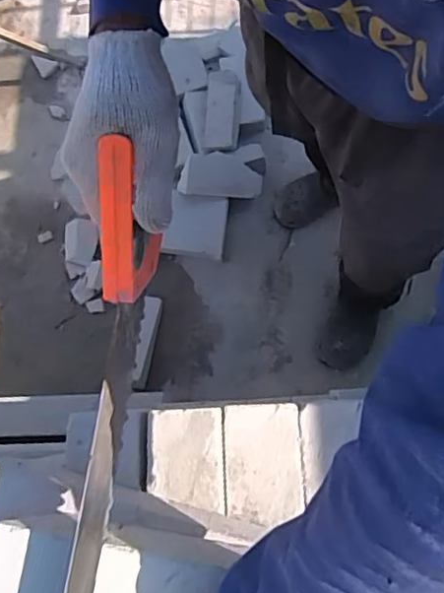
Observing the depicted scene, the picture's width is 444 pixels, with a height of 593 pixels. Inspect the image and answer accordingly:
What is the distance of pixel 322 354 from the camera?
1.32 m

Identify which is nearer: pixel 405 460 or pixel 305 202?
pixel 405 460

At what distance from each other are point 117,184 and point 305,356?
1002 millimetres

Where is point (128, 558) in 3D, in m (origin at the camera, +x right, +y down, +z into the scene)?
(-0.067, 0.183, 0.454)

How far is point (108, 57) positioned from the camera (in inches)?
14.63

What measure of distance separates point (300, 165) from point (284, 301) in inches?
13.42

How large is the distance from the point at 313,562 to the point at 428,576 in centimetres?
7.1

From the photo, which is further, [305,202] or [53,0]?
[53,0]

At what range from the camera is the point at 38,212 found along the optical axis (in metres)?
1.47

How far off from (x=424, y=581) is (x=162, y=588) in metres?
0.23

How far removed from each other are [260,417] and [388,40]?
1.328ft

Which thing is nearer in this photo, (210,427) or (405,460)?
(405,460)

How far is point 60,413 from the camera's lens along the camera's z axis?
46.18 inches

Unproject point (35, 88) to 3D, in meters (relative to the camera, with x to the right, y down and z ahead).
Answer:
(-0.515, -0.574, 1.507)

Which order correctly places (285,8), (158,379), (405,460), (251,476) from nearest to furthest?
(405,460) → (285,8) → (251,476) → (158,379)

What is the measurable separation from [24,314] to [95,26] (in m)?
1.14

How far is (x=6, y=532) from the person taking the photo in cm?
46.1

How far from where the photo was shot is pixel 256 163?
1386mm

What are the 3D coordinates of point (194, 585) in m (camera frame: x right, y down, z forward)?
(-0.019, 0.194, 0.437)

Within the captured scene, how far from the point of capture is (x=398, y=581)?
0.27m

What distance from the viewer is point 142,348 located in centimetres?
136.3

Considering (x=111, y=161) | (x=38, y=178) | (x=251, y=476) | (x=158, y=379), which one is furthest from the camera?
(x=38, y=178)

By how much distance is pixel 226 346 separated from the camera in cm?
135.8
